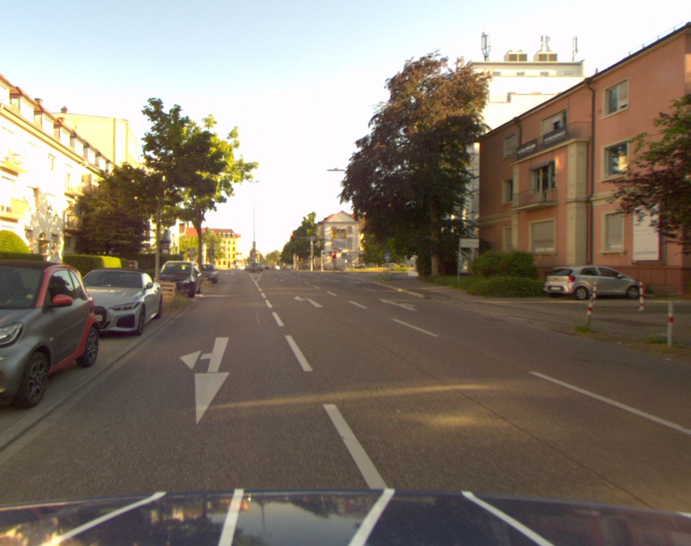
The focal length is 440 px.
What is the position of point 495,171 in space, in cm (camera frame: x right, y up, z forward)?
(1040, 758, 3655)

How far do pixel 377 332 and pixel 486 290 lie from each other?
1385cm

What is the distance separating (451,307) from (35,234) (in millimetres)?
26339

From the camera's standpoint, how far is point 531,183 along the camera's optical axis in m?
31.4

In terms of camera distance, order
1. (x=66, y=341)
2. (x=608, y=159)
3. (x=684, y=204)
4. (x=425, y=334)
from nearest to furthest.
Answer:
(x=66, y=341) < (x=425, y=334) < (x=684, y=204) < (x=608, y=159)

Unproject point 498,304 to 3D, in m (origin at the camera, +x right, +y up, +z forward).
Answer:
(6.12, -1.35, 21.07)

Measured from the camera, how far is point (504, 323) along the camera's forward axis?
49.0 ft

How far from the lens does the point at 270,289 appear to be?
26112mm

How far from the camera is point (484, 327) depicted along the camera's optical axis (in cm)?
1363

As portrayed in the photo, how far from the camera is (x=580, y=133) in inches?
1116

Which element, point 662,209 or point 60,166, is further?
point 60,166

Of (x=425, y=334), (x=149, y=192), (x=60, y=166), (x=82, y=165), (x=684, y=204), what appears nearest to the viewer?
(x=425, y=334)

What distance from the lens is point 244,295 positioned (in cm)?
2129

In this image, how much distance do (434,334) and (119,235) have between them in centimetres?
3301

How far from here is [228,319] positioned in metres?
12.5

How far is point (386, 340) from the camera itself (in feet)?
32.3

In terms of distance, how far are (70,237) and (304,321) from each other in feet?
98.1

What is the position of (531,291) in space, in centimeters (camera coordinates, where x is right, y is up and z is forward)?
(829, -85, 2385)

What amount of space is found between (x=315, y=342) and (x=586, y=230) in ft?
74.9

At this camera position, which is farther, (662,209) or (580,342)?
(662,209)

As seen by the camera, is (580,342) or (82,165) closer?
(580,342)

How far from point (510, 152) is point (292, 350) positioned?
101 feet

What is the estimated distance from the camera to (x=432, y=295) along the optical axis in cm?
2455
